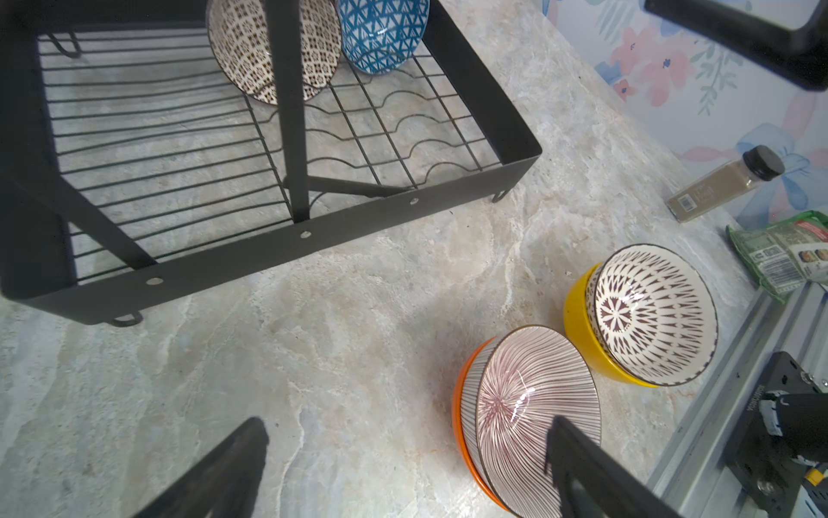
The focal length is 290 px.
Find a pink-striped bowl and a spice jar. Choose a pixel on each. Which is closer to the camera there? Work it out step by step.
Pink-striped bowl: pixel (528, 404), depth ≈ 24.4 cm
Spice jar: pixel (726, 184), depth ≈ 38.5 cm
Compare the depths: 24.4 < 38.5
Closer to the camera: pink-striped bowl
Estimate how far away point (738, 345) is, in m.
0.38
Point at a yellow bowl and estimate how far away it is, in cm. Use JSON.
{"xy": [578, 314], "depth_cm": 26.7}
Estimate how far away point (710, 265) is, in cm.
42.2
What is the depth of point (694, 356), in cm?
25.4
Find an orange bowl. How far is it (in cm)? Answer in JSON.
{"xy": [461, 404], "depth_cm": 20.2}
